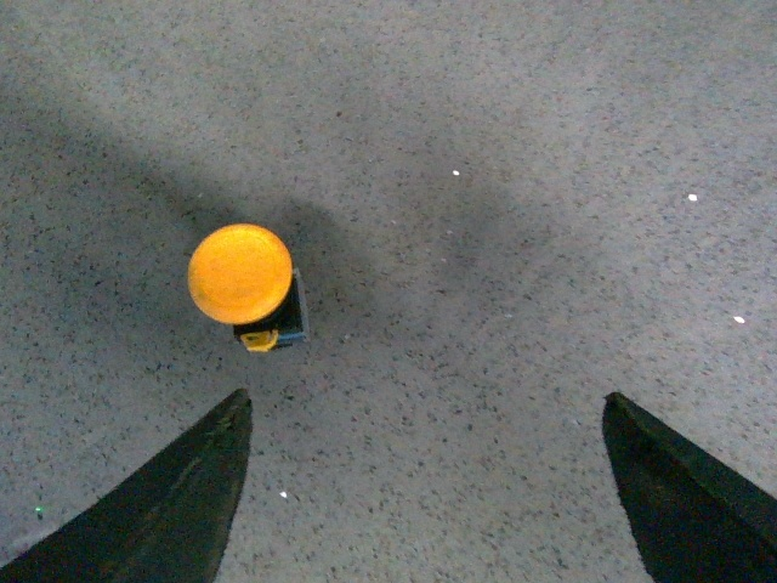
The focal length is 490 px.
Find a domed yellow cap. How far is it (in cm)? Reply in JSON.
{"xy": [240, 264], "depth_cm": 16.4}
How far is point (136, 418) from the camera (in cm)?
22.0
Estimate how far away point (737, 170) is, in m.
0.259
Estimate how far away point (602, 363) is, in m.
0.228
